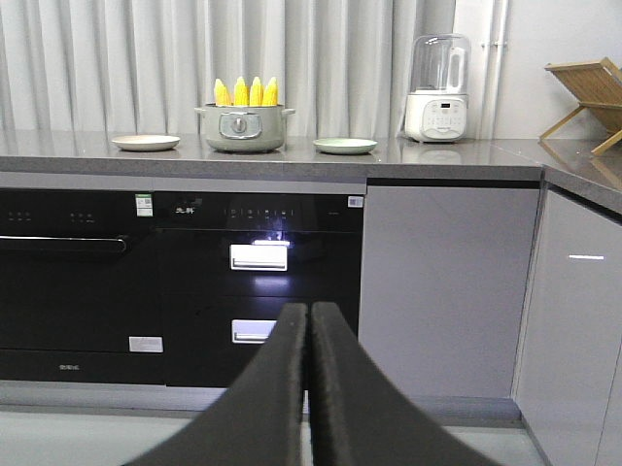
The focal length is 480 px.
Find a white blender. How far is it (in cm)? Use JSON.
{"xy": [437, 102], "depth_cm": 164.7}
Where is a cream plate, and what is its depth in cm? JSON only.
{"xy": [141, 143], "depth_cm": 140.6}
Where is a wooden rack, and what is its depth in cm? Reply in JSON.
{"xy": [595, 82], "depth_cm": 151.9}
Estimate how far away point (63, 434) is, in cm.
147.3
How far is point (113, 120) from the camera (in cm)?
192.5
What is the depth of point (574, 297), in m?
1.124
